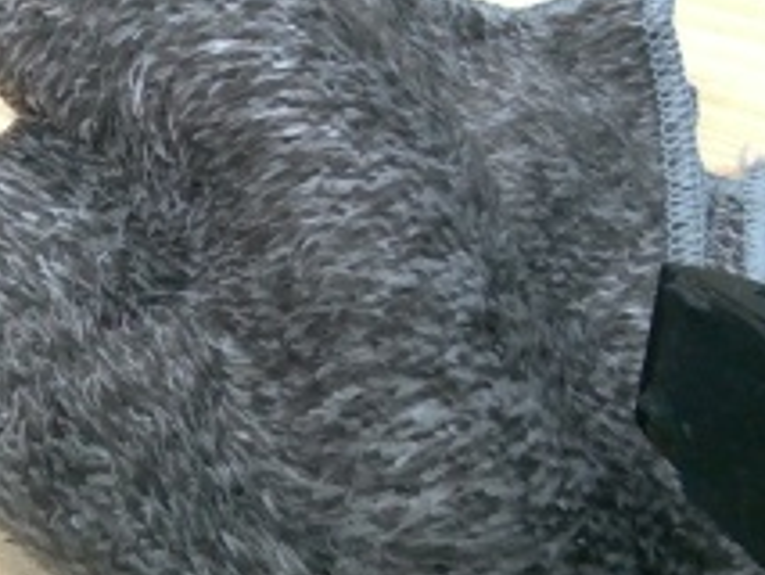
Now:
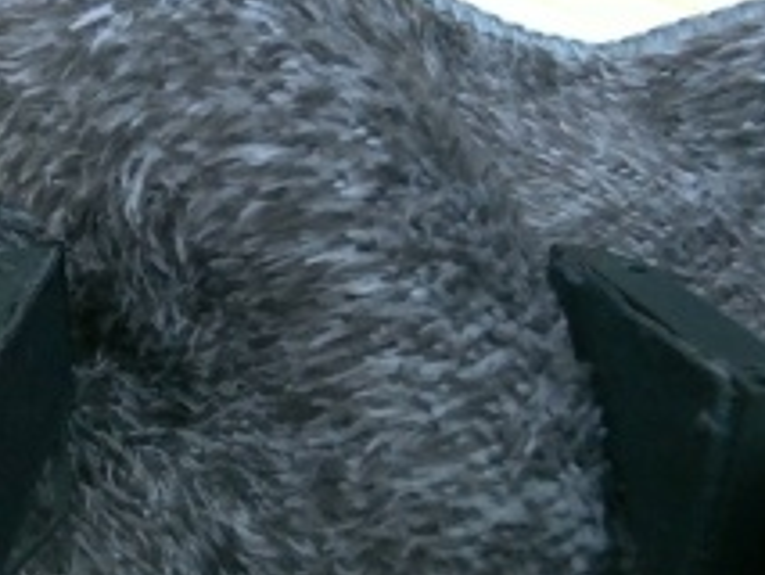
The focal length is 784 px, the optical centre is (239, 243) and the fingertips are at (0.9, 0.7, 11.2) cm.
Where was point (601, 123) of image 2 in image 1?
[518, 65]
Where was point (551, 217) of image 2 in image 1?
[484, 123]
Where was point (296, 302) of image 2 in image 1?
[251, 152]
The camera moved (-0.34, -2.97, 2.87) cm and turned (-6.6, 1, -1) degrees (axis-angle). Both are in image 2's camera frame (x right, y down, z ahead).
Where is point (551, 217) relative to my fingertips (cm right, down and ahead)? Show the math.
Match in image 1: (484, 123)
Lens distortion: small
Without the rotation = (484, 123) rotated by (6.6, -1, 1) degrees = (478, 34)
Shift in y = 34 - 217 = -183 px
Pixels from centre = 34 - 243 = -209 px
Depth = (focal length * move down - pixels from centre * move ahead) / shift = (784 * (-2.97) - (-209) * 2.87) / (-183) = (-2328.48 - (-599.83)) / (-183) = -1728.65 / (-183) = 9.4 cm
Right of the camera = (x - centre x) * depth / focal length = (551 - 239) * 9.4 / 784 = 3.7 cm
Down from the camera = (y - centre y) * depth / focal length = (217 - 243) * 9.4 / 784 = -0.3 cm
Offset = (right, down, depth) - fingertips = (3.7, -0.3, 9.4) - (0.9, 0.7, 11.2) = (2.8, -1.0, -1.8) cm
Would closing now pinch that exact spot? maybe
